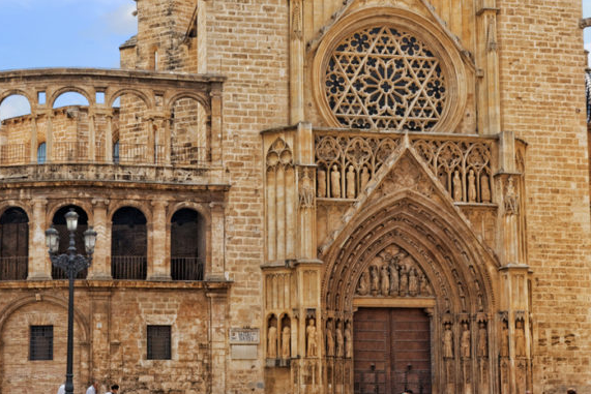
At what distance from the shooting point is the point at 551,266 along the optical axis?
36.0 metres

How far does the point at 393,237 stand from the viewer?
115 feet

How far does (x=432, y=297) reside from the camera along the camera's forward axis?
3546cm

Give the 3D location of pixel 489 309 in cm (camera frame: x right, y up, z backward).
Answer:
(553, -322, -3485)

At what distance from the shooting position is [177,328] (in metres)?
33.0

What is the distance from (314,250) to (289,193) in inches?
67.8

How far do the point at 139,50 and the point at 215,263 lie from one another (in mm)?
9714

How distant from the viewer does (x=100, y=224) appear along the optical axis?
108 ft

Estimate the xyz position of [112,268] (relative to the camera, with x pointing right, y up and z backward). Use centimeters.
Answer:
(-514, -201, -3368)

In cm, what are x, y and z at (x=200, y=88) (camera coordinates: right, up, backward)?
(-272, 311, -3422)

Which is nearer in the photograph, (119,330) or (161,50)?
(119,330)

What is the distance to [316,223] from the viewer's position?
1325 inches

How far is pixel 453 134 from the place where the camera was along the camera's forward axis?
35.0 meters

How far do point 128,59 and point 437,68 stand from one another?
45.3ft

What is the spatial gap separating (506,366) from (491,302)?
1852 millimetres

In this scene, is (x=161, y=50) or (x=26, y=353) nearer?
(x=26, y=353)

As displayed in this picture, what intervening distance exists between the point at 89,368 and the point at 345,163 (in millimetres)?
9102

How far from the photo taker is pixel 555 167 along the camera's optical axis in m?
36.5

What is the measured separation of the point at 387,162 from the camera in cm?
3417

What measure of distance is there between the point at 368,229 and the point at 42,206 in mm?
9209
